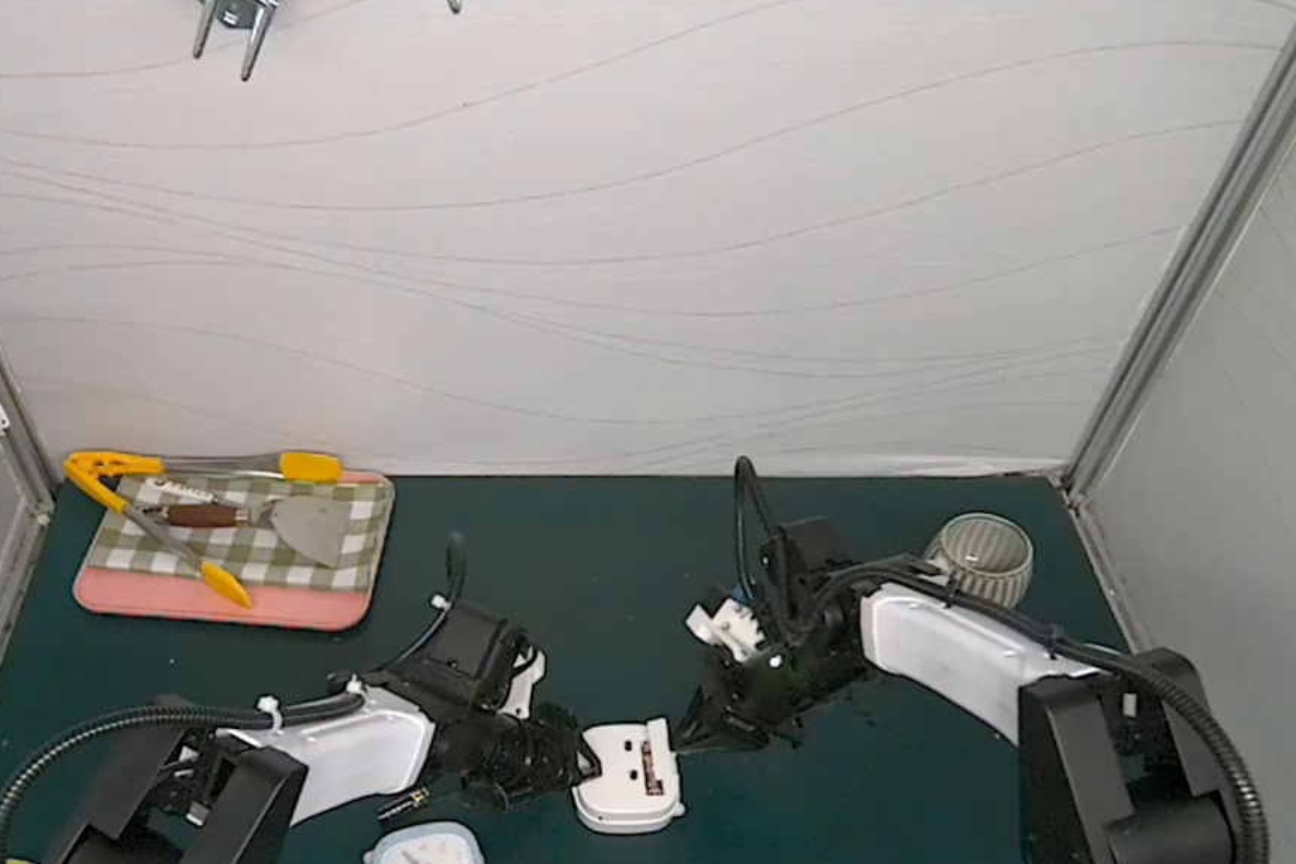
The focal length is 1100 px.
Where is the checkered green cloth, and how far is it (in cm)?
(364, 563), 114.4 cm
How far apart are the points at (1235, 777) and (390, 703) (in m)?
0.466
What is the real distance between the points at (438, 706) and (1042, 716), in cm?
37.2
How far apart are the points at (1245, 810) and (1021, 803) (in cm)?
11.5
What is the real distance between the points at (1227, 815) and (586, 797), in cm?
49.7
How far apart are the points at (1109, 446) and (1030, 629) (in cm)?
69.9
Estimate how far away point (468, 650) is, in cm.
80.3
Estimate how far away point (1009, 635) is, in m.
0.645
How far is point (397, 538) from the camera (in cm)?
119.9
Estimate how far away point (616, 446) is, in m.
1.247
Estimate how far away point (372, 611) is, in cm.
111.6
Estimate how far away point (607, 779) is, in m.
0.948
